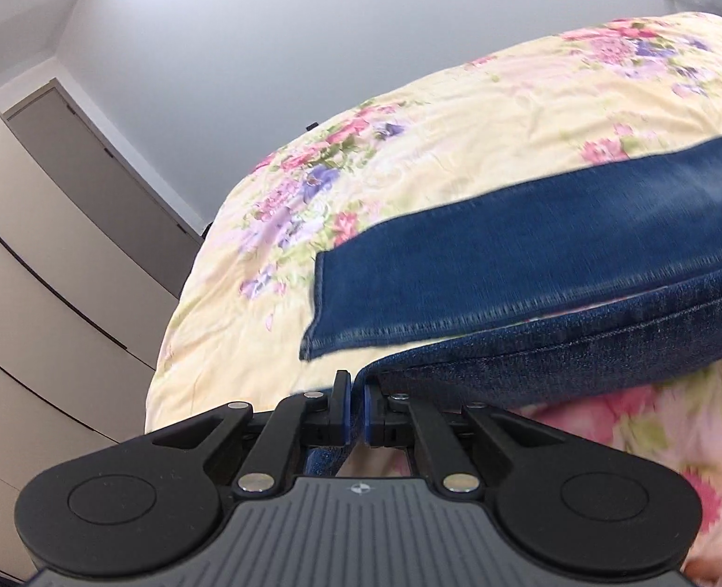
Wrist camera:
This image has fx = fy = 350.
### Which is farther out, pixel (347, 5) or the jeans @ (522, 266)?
pixel (347, 5)

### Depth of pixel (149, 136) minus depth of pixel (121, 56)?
1.8 ft

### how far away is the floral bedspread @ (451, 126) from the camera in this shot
1.8 ft

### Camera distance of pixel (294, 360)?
1.2 ft

